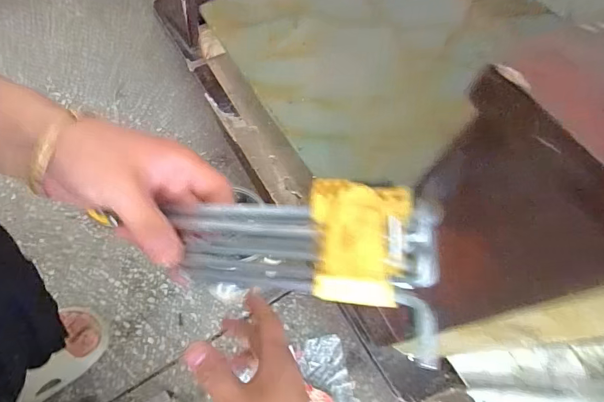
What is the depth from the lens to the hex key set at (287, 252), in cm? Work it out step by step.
Opposite edges: (166, 212), (435, 315)
Physical size parallel to the image plane ≈ 16.0 cm
Size in the image = √((435 − 166)² + (315 − 212)²) = 288 px
Focal length ≈ 370 px
Depth = focal length × physical size ÷ size in the image = 370 × 16.0 ÷ 288 = 20.6 cm
